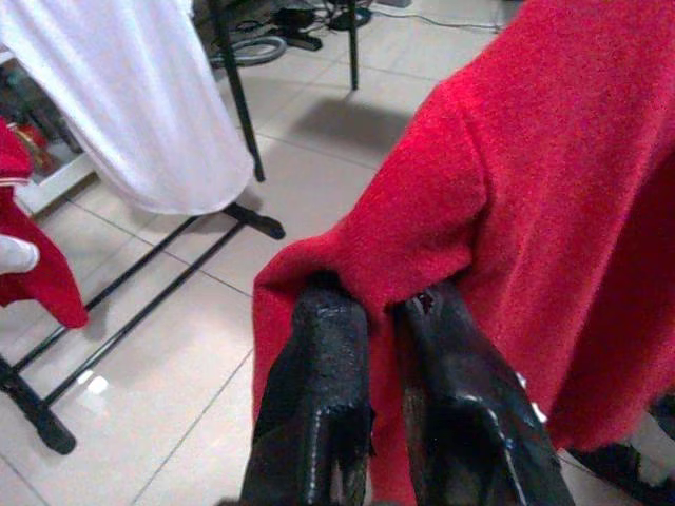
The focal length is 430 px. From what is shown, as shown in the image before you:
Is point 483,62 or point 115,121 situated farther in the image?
point 115,121

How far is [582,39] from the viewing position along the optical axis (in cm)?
7.6

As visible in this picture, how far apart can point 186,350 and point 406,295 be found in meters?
0.951

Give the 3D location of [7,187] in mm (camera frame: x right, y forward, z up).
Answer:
(-457, 586, 95)

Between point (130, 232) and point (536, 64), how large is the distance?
123.6 centimetres

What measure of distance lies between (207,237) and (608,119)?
110.3 centimetres

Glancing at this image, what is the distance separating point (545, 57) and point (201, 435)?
91.1cm

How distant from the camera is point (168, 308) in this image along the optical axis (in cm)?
99.6

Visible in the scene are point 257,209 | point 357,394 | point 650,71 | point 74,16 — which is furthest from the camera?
point 257,209

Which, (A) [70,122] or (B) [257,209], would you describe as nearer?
(A) [70,122]

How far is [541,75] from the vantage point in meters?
0.075

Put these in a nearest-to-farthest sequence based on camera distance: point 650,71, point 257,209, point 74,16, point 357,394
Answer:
point 357,394 → point 650,71 → point 74,16 → point 257,209

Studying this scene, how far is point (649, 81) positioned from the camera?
0.082m

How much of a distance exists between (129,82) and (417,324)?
93.1cm

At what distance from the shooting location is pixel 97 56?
78.3 centimetres

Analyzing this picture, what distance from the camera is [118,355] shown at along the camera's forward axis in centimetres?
93.8

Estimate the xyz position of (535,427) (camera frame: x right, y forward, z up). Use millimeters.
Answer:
(28, 60, -24)

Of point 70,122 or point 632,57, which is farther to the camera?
point 70,122

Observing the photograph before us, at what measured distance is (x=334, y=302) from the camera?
71 mm

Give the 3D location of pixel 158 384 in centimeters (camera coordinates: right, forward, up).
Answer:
(-38.0, 89.8, -27.0)

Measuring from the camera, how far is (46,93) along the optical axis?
0.793 metres

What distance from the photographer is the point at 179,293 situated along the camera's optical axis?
1.016 meters

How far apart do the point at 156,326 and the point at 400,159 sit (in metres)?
1.011
